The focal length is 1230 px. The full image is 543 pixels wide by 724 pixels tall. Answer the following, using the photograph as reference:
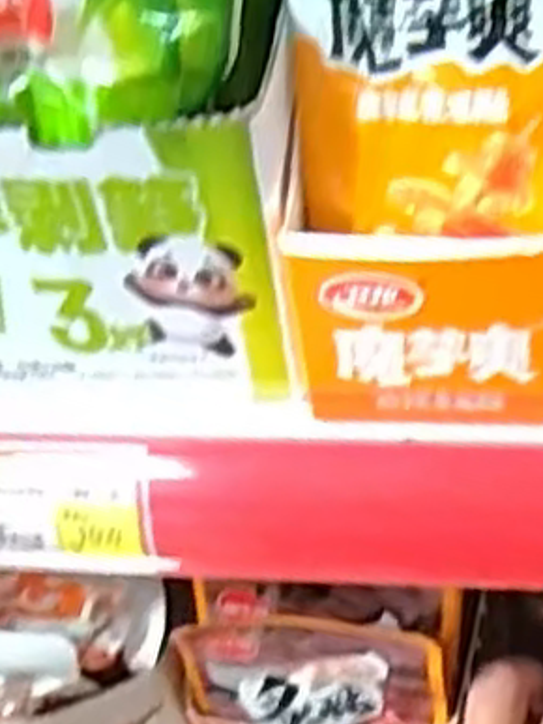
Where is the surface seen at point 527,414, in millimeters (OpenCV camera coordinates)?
(69, 14, 326)

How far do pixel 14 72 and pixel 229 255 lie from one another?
68 mm

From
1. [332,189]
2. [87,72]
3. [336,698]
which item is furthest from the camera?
[336,698]

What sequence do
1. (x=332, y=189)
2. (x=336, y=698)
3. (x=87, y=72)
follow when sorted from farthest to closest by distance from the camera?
(x=336, y=698)
(x=332, y=189)
(x=87, y=72)

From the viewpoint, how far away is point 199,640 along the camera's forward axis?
0.44 meters

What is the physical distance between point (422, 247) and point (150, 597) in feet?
0.69

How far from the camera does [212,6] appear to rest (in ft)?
0.89

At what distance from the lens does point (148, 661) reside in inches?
18.05

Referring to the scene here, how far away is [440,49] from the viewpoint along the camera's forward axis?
0.29m

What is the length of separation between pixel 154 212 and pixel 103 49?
4.3 centimetres

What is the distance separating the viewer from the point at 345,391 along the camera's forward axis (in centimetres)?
33.0

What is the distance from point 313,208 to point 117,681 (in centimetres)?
21.7

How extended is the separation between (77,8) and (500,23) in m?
0.10

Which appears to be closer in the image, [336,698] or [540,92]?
[540,92]

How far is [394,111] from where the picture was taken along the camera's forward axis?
0.30 metres

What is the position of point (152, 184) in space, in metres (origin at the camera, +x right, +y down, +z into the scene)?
(-0.028, -0.043, 0.299)

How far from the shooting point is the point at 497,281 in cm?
29.6

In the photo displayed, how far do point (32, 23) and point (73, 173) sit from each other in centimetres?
3.6

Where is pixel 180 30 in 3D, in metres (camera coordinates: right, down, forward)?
(-0.020, -0.073, 0.276)

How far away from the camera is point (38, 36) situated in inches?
11.16

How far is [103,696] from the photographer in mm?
452
